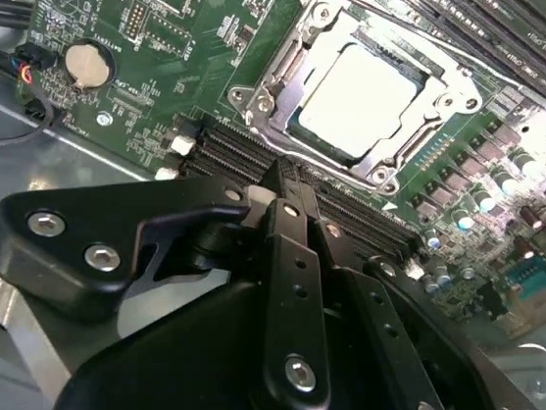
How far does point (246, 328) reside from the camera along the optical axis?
0.076 m

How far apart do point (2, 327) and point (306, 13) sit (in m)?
0.149

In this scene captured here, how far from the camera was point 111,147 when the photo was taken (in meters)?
0.204

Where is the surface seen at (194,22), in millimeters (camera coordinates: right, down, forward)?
(-34, -79, 167)

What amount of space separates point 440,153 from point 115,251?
17.3cm

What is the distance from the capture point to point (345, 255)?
11.5 cm

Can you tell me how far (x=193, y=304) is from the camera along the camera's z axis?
76 mm

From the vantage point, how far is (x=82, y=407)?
0.050 m

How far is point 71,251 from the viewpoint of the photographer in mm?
67

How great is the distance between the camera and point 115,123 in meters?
0.196

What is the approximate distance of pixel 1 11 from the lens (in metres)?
0.175

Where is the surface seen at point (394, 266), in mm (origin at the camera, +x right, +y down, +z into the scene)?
(38, 19, 122)

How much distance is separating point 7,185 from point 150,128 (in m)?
0.069

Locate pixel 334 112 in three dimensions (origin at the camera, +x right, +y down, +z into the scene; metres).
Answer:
(0.028, -0.043, 0.180)

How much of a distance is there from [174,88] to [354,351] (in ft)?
0.486

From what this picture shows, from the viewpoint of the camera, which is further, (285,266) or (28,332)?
(285,266)

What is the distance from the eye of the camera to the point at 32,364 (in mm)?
66

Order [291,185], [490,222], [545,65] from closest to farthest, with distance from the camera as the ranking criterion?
[291,185] < [545,65] < [490,222]

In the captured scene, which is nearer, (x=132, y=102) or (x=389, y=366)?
(x=389, y=366)

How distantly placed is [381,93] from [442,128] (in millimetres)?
40

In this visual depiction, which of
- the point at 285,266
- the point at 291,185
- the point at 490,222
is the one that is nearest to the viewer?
the point at 285,266

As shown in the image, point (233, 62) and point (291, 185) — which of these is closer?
point (291, 185)

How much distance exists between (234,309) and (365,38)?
134 mm
